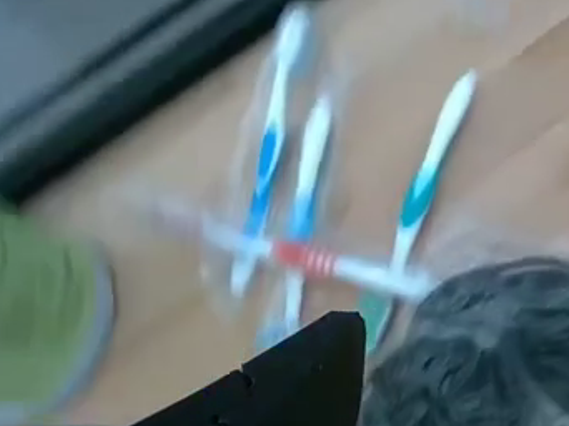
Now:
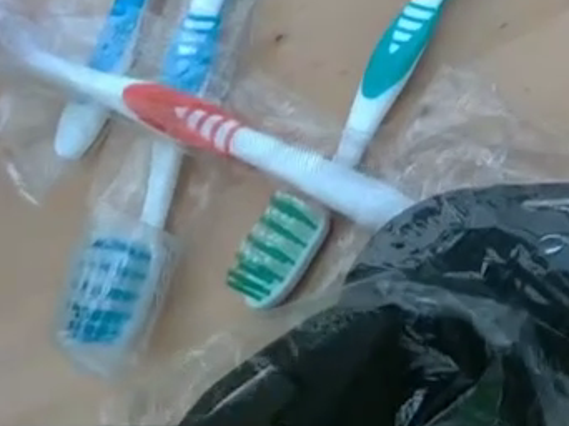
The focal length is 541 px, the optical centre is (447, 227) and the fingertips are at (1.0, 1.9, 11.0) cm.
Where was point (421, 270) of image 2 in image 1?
[446, 319]
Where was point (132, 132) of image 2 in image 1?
[274, 269]
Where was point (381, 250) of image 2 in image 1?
[425, 312]
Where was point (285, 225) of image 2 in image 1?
[369, 309]
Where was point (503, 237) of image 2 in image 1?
[492, 296]
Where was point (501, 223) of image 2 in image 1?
[488, 288]
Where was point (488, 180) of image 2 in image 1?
[481, 263]
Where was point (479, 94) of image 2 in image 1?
[469, 214]
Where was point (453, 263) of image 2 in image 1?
[466, 315]
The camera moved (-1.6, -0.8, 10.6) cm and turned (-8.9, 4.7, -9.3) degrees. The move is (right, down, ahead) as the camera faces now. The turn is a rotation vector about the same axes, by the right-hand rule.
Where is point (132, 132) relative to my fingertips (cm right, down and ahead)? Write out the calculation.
Same point in image 1: (274, 269)
Lens distortion: small
With the camera's turn undone = (274, 269) rotated by (8.9, -4.7, 9.3) degrees = (225, 152)
Disparity in x = 225 - 132 = 93 px
Pixels from centre = 225 - 447 = -222 px
Depth = (focal length * move right - pixels from centre * move ahead) / disparity = (541 * (-1.6) - (-222) * 10.6) / 93 = (-865.6 - (-2353.2)) / 93 = 1487.6 / 93 = 16.0 cm
Right of the camera = (x - centre x) * depth / focal length = (132 - 447) * 16.0 / 541 = -9.3 cm
Down from the camera = (y - centre y) * depth / focal length = (132 - 227) * 16.0 / 541 = -2.8 cm
From the fingertips = (right, down, depth) - fingertips = (-9.3, -2.8, 16.0) - (1.0, 1.9, 11.0) = (-10.3, -4.7, 5.0) cm
Would the fingertips close on that exact spot? no
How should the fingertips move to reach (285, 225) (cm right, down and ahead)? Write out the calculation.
Same point in image 1: (369, 309)
Lens distortion: small
With the camera's turn undone = (369, 309) rotated by (8.9, -4.7, 9.3) degrees = (319, 208)
Disparity in x = 319 - 285 = 34 px
Pixels from centre = 319 - 447 = -128 px
Depth = (focal length * move right - pixels from centre * move ahead) / disparity = (541 * (-1.6) - (-128) * 10.6) / 34 = (-865.6 - (-1356.8)) / 34 = 491.2 / 34 = 14.4 cm
Right of the camera = (x - centre x) * depth / focal length = (285 - 447) * 14.4 / 541 = -4.3 cm
Down from the camera = (y - centre y) * depth / focal length = (225 - 227) * 14.4 / 541 = -0.1 cm
From the fingertips = (right, down, depth) - fingertips = (-4.3, -0.1, 14.4) - (1.0, 1.9, 11.0) = (-5.3, -2.0, 3.4) cm
Would the fingertips close on that exact spot? no
